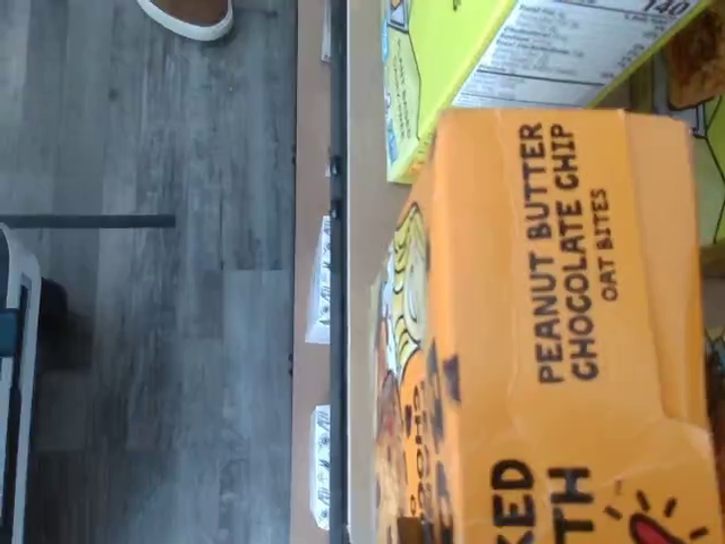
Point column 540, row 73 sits 7.6 in from the camera.
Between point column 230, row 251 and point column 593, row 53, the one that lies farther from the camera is point column 230, row 251.
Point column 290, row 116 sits 41.6 in from the camera.
